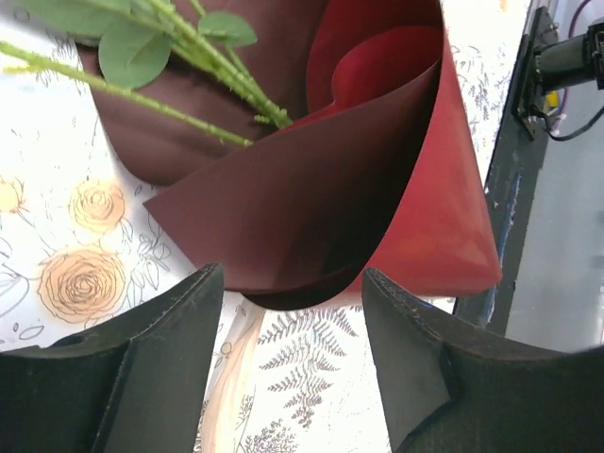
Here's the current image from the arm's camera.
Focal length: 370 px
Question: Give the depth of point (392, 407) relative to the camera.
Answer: 10.4 cm

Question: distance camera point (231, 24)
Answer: 19.7 cm

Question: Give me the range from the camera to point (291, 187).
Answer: 18.4 cm

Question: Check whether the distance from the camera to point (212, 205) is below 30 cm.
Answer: Yes

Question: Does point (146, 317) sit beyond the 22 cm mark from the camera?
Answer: No

